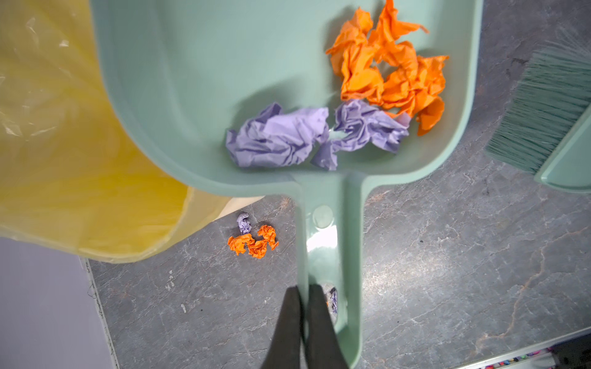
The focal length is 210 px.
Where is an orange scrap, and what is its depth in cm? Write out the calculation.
Position in the image: (413, 86)
Endpoints: (342, 27), (442, 114)
Apparent size = sqrt((442 - 342)^2 + (114 - 27)^2) = 133 px
True size: about 6.4 cm
Distance = focal length * true size / apparent size = 210 * 6.4 / 133 = 10.1 cm
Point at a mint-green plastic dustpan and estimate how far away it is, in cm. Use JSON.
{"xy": [200, 62], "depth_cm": 9.0}
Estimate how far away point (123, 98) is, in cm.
6.1
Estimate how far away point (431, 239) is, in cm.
35.9
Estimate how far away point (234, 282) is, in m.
0.391
